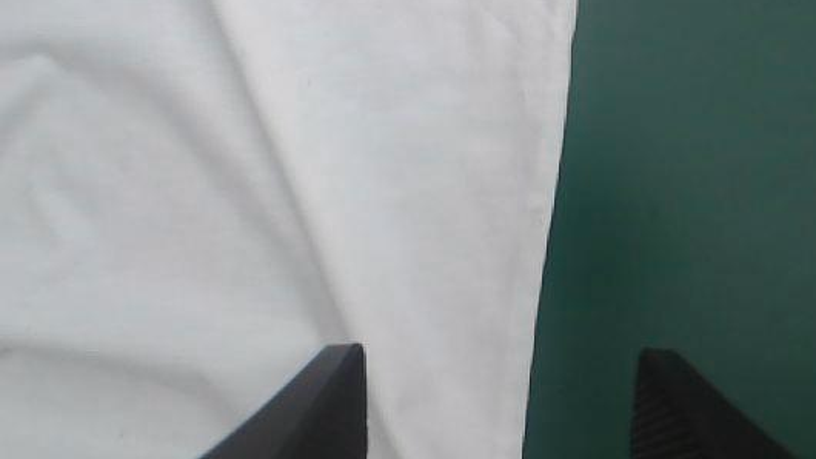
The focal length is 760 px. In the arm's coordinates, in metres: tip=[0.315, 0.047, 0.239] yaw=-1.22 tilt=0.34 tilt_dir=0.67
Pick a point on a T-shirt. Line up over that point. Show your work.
T-shirt: pixel (308, 130)
Where the gripper would land: (539, 274)
Offset right in the image ≈ -0.081 m
Offset up in the image ≈ 0.050 m
Image right, in the arm's axes = (cos(yaw), sin(yaw)) = (cos(-1.22), sin(-1.22)) = (0.344, -0.939)
Image up, in the arm's axes = (-sin(yaw), cos(yaw)) = (0.939, 0.344)
Move = offset right × image right + offset up × image up = -0.081 × (0.344, -0.939) + 0.050 × (0.939, 0.344) = (0.019, 0.093) m
Goal = tip + move = (0.315, 0.047) + (0.019, 0.093) = (0.334, 0.140) m
Length of the move = √(0.019² + 0.093²) = 0.095 m
Lined up to begin with (within 0.02 m)? 0.095 ≥ 0.02, so no
